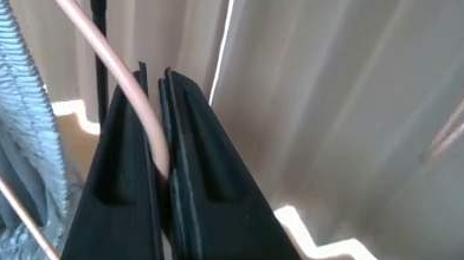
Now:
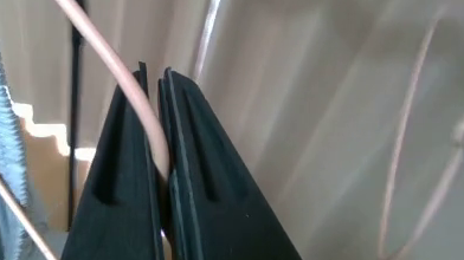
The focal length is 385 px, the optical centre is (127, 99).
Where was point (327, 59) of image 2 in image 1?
out of view
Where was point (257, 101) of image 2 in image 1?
[294, 48]
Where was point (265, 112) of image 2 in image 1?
[304, 60]
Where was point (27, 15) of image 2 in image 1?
out of view
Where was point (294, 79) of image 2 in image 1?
[336, 19]
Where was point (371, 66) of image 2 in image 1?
out of view
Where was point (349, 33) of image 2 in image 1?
out of view
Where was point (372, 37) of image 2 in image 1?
out of view
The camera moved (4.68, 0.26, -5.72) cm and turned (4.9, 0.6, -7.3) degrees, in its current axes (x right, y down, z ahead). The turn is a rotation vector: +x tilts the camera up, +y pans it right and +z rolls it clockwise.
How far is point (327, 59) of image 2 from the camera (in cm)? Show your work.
Match in image 1: out of view, so can't triangulate
Estimated depth ≈ 65.9 cm
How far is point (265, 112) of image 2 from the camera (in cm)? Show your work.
Match in image 1: (304, 60)
Lens distortion: small
Without the rotation = (304, 60) rotated by (-4.9, -0.6, 7.3) degrees = (300, 115)
Shift in x = 300 − 265 = 35 px
Pixels from centre = 300 − 127 = 173 px
Depth = (focal length × move right − pixels from centre × move ahead) ÷ shift = (385 × 4.68 − 173 × (-5.72)) ÷ 35 = (1801.8 − (-989.56)) ÷ 35 = 2791.36 ÷ 35 = 79.8 cm
